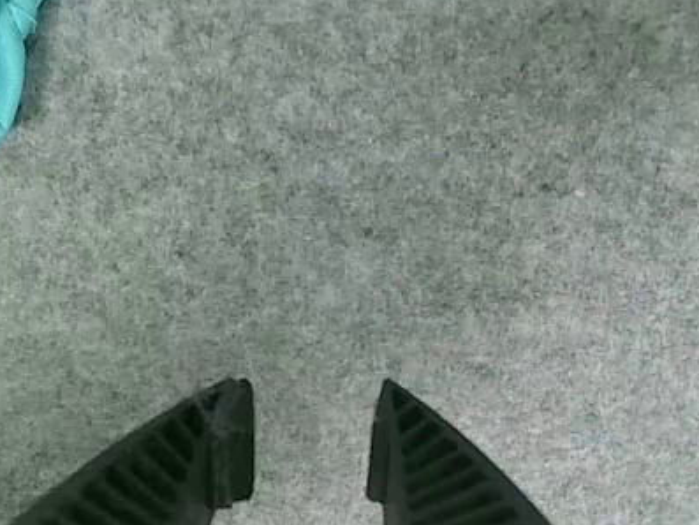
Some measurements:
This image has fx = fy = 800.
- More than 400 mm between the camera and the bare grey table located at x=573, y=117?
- Nope
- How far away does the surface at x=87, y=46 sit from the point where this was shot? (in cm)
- 21.4 cm from the camera.
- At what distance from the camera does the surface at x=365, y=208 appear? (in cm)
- It's roughly 24.1 cm from the lens.
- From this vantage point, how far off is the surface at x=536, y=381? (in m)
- Close to 0.268 m.
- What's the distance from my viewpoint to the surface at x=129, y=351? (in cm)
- It's 24.3 cm away.
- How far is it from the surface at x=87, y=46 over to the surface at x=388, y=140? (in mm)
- Roughly 89 mm in a straight line.
